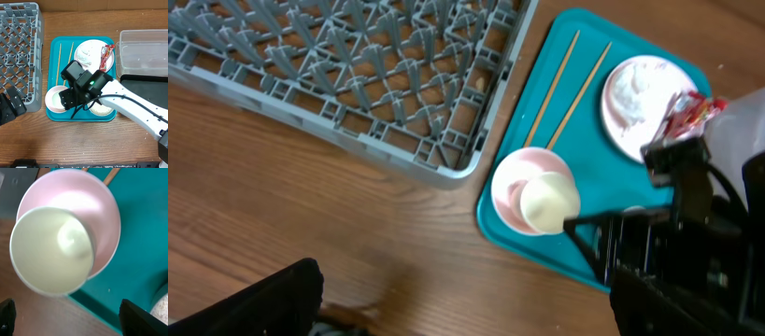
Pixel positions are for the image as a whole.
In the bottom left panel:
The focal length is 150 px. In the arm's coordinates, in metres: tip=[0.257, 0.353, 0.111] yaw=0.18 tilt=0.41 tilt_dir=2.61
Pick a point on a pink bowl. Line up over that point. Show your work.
Pink bowl: pixel (108, 210)
Where the gripper would land: (94, 264)
Gap right in the image ≈ 0.018 m
Gap up in the image ≈ 0.065 m
Image right, in the arm's axes = (cos(yaw), sin(yaw)) = (cos(0.18), sin(0.18)) = (0.984, 0.179)
Image up, in the arm's axes = (-sin(yaw), cos(yaw)) = (-0.179, 0.984)
Move = gap right × image right + gap up × image up = 0.018 × (0.984, 0.179) + 0.065 × (-0.179, 0.984) = (0.006, 0.067) m
New position = tip + move = (0.257, 0.353) + (0.006, 0.067) = (0.263, 0.420) m
Distance to move = √(0.006² + 0.067²) = 0.067 m
Already lined up (within 0.02 m)? 0.067 ≥ 0.02, so no
